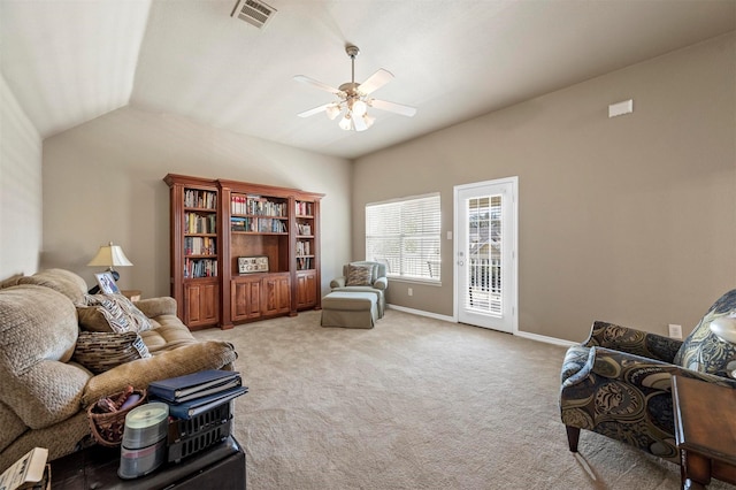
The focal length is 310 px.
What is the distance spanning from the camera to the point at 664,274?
2889mm

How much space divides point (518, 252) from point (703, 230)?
160 centimetres

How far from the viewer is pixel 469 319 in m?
4.39

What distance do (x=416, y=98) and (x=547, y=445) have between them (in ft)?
11.4

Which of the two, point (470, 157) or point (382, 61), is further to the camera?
point (470, 157)

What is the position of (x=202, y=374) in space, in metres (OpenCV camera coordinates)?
(-0.69, 0.54, 1.28)

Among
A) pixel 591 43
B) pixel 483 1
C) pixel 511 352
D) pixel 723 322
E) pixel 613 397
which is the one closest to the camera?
pixel 723 322

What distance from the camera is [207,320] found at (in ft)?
13.7

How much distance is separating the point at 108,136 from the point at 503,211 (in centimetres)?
508

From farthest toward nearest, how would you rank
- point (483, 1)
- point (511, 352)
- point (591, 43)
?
point (511, 352)
point (591, 43)
point (483, 1)

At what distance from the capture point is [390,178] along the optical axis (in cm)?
550

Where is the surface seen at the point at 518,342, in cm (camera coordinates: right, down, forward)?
(177, 114, 362)

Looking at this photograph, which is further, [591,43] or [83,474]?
[591,43]

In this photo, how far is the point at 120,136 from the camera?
153 inches

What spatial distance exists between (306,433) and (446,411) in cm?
97

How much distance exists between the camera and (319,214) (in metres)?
5.41

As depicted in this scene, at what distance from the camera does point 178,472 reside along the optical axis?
40.4 inches

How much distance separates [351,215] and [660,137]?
4.60 m

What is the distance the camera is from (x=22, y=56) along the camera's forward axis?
2.01 metres

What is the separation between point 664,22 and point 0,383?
174 inches

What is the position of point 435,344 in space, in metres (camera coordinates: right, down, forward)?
(0.78, 1.15, 3.56)

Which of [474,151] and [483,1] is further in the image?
[474,151]

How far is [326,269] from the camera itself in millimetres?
5859
